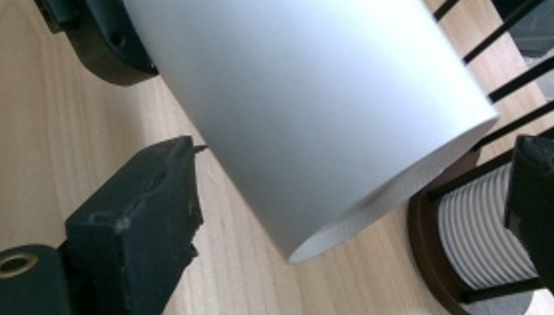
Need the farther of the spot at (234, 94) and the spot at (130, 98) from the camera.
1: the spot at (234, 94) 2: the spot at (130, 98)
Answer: 2
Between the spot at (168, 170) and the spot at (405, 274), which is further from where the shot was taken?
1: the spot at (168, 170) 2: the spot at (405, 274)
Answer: 2
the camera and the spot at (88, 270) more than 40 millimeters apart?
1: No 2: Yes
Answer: 2
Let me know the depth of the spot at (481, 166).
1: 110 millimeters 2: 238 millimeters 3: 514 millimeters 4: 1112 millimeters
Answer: 2
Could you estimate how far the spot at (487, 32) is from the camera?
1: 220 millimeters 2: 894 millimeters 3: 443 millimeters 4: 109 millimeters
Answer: 3
